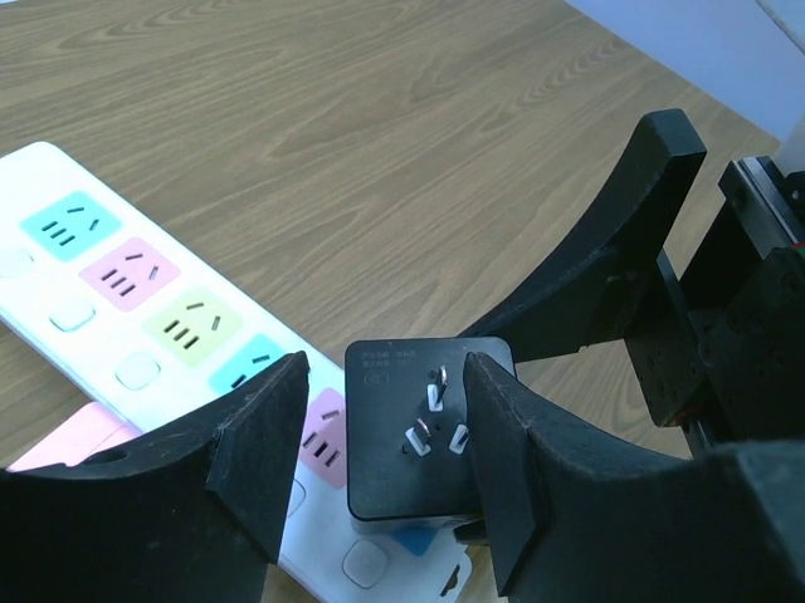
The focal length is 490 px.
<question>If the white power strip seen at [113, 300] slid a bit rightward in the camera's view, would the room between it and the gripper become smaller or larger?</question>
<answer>smaller</answer>
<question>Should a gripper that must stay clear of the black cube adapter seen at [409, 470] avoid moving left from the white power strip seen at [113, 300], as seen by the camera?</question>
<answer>no</answer>
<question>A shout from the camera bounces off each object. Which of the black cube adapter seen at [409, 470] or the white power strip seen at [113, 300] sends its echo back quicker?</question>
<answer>the black cube adapter</answer>
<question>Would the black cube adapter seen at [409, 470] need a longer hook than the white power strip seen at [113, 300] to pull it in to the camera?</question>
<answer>no</answer>
